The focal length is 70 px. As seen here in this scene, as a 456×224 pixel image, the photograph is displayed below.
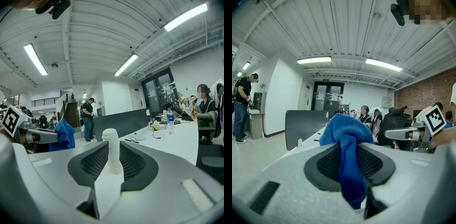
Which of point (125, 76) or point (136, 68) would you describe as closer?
point (136, 68)

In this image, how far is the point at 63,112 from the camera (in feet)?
16.04

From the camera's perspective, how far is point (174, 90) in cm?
225.8

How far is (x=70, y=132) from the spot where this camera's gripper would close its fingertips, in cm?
17.3

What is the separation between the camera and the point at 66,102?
4992 millimetres

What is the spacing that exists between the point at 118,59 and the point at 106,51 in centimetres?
61.9

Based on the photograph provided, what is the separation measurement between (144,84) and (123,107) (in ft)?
7.30

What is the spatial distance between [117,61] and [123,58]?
27.4cm

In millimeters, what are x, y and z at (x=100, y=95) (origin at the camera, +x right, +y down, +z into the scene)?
(-506, -740, 2921)

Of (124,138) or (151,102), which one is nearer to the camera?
(124,138)

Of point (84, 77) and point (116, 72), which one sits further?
point (84, 77)

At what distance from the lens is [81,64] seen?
2006 mm

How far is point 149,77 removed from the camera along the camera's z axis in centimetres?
326.9

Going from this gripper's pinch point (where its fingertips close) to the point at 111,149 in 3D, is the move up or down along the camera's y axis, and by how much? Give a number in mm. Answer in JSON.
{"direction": "down", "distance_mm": 99}

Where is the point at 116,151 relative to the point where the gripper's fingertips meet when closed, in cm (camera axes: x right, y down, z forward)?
(1.9, 11.0, 13.6)

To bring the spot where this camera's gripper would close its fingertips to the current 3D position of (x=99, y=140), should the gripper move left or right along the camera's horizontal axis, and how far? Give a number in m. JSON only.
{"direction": "left", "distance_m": 0.103}

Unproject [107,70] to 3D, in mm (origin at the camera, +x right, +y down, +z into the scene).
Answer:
(-216, -1871, 2663)

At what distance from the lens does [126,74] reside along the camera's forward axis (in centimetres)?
315.6

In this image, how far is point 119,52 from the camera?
5.621 feet

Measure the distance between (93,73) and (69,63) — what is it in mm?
1237

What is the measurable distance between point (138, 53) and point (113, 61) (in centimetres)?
98.1

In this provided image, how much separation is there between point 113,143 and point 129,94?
330.7 cm

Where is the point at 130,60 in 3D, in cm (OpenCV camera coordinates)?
(55.1, -153.0, 164.2)

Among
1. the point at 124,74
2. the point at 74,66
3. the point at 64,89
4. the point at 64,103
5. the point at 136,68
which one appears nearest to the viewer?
the point at 74,66

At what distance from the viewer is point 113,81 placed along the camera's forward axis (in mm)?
2924

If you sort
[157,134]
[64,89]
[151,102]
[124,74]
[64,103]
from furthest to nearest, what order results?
1. [64,103]
2. [64,89]
3. [151,102]
4. [124,74]
5. [157,134]

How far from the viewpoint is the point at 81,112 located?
8.320 ft
